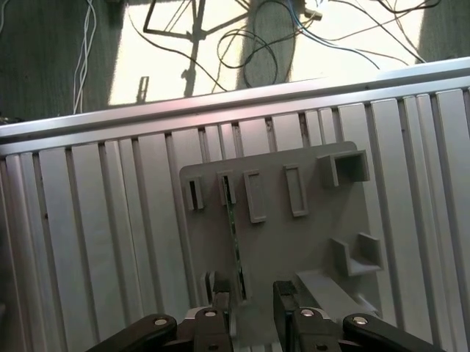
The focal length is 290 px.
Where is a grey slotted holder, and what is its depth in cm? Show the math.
Position in the image: (308, 242)
Endpoints: (193, 260), (370, 233)
Size in pixels = sqrt((370 - 193)**2 + (260 - 233)**2) = 179 px
Actual size ~ 20.6 cm
Distance = focal length * actual size / size in pixels = 290 * 20.6 / 179 = 33.4 cm
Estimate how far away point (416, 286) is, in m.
0.339
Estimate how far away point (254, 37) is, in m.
1.180
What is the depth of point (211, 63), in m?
1.183
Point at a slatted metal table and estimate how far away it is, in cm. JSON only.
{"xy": [95, 221], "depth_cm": 34.0}
